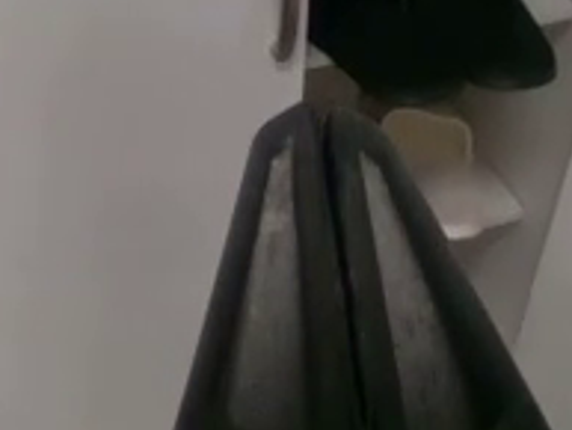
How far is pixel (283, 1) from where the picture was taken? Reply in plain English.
Approximately 49.1 centimetres.
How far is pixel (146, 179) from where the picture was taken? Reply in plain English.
Approximately 54.1 centimetres.
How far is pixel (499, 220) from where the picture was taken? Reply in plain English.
Approximately 78.9 centimetres.
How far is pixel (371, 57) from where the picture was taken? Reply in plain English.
Approximately 59.0 centimetres.
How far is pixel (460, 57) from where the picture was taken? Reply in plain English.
Approximately 59.7 centimetres.
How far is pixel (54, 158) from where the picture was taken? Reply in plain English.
Approximately 50.6 centimetres.
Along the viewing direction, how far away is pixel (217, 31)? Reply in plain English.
About 49.2 centimetres from the camera.
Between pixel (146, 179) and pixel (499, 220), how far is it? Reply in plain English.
Approximately 35.1 centimetres.
